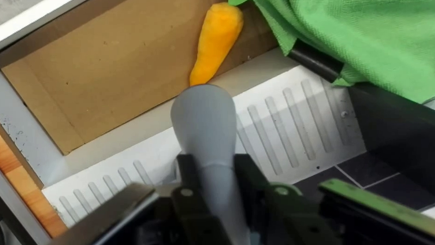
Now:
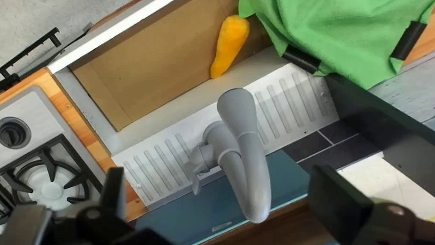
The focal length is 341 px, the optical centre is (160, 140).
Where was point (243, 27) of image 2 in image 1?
[233, 18]
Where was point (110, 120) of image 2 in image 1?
[54, 139]
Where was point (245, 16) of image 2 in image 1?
[237, 4]
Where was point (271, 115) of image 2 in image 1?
[271, 140]
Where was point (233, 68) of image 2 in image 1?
[221, 76]
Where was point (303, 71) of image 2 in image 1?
[317, 78]
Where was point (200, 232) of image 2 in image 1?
out of view
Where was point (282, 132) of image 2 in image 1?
[285, 165]
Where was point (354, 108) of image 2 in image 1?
[396, 133]
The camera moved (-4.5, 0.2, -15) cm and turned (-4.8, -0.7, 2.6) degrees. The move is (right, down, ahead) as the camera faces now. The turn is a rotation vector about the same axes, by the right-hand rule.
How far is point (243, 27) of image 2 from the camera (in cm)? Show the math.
Same point in image 1: (233, 18)
Lens distortion: small
Without the rotation = (233, 18) rotated by (4.8, 0.7, -2.6) degrees = (234, -19)
Shift in y = -19 - 27 = -46 px
Pixels from centre = -19 - 140 = -159 px
Depth = (focal length * move down - pixels from centre * move ahead) / shift = (341 * 0.2 - (-159) * (-15)) / (-46) = (68.2 - 2385) / (-46) = -2316.8 / (-46) = 50.4 cm
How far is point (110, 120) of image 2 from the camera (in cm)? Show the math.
Same point in image 1: (54, 139)
Lens distortion: small
Without the rotation = (54, 139) rotated by (4.8, 0.7, -2.6) degrees = (58, 115)
Shift in x = 58 - 110 = -52 px
Pixels from centre = 58 - 160 = -102 px
Depth = (focal length * move right - pixels from centre * move ahead) / shift = (341 * (-4.5) - (-102) * (-15)) / (-52) = (-1534.5 - 1530) / (-52) = -3064.5 / (-52) = 58.9 cm
